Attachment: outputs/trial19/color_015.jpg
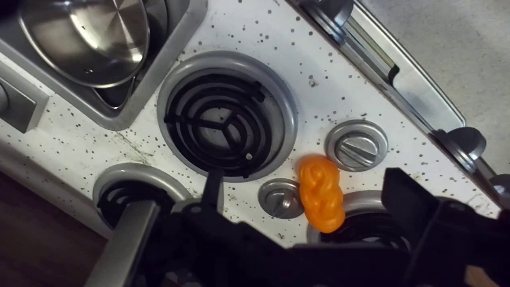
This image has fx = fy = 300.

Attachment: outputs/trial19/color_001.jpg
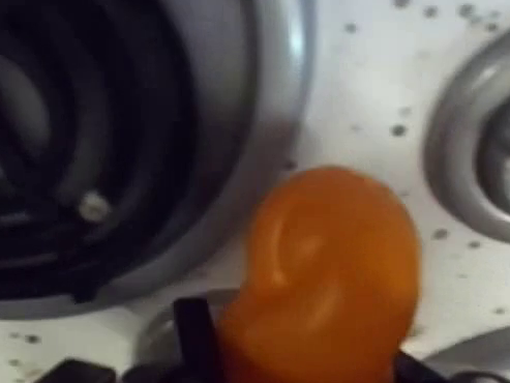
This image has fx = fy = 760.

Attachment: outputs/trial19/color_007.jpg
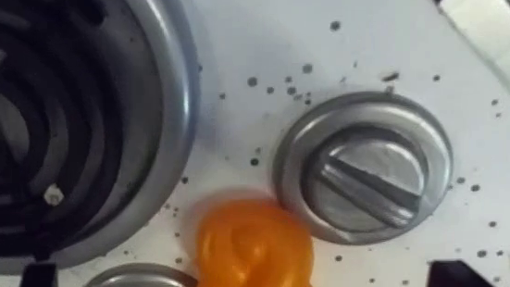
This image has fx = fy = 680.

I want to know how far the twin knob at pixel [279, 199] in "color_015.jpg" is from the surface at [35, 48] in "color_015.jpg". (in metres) The direct distance between the twin knob at pixel [279, 199] in "color_015.jpg" and the surface at [35, 48] in "color_015.jpg" works out to 0.282 meters.
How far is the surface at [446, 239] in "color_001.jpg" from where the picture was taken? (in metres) The z-distance from the camera to the surface at [446, 239] in "color_001.jpg" is 0.183 meters.
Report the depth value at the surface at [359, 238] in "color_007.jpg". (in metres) The surface at [359, 238] in "color_007.jpg" is at a depth of 0.229 meters.
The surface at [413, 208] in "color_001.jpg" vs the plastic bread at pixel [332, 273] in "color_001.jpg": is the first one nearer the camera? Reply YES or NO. NO.
